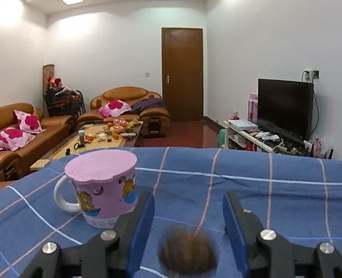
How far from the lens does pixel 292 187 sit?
25.3 centimetres

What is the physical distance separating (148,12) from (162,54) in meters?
1.065

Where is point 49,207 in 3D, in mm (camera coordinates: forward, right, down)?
(267, -195, 106)

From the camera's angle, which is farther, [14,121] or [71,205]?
[14,121]

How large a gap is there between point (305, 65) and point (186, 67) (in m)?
3.082

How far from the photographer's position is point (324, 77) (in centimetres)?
118.8

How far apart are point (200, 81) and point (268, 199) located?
4.348 m

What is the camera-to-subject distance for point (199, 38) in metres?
4.079

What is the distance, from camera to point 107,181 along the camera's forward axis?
8.75 inches

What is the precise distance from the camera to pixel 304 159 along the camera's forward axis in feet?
0.911

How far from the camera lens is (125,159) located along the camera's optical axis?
0.902 feet

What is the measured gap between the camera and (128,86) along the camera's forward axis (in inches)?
153.08

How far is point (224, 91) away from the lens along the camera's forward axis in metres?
3.386

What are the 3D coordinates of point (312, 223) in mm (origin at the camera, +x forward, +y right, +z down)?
(210, 192, 116)

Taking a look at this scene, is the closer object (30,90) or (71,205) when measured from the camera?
(71,205)

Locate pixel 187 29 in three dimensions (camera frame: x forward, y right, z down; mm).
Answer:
(3992, 308, -2398)

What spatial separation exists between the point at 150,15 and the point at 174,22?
0.564 meters

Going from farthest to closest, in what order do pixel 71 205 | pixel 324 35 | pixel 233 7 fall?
pixel 233 7 → pixel 324 35 → pixel 71 205

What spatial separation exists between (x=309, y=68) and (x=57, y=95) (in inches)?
157.22

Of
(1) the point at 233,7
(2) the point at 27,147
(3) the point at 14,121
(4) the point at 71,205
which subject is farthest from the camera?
(1) the point at 233,7

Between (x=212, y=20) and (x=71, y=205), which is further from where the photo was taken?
(x=212, y=20)

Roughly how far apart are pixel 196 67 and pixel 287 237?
4.409 meters

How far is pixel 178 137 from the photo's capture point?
11.260 ft
